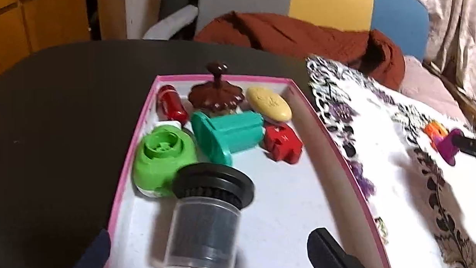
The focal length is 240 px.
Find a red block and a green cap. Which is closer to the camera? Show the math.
Red block: pixel (283, 142), depth ~ 23.1 cm
Green cap: pixel (160, 163), depth ~ 17.6 cm
Depths: 17.6 < 23.1
Closer: green cap
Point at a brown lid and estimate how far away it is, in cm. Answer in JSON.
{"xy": [216, 92], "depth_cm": 25.7}
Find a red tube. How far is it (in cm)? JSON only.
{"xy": [171, 102], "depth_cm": 26.6}
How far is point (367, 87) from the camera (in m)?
0.411
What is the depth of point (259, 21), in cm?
70.4
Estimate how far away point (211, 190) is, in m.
0.144
